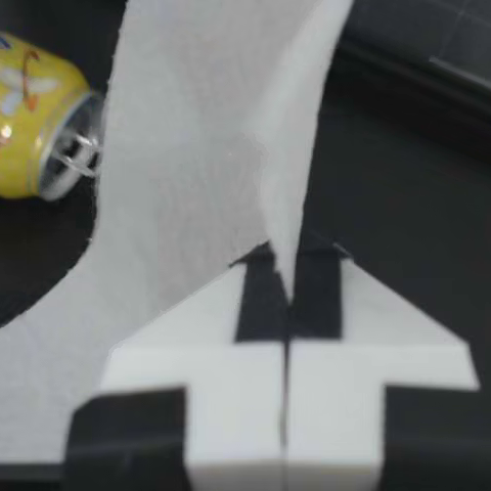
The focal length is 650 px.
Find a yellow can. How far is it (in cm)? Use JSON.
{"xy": [16, 123], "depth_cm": 27.1}
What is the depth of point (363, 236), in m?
0.346
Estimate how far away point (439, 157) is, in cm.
39.2
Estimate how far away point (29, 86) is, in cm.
27.6
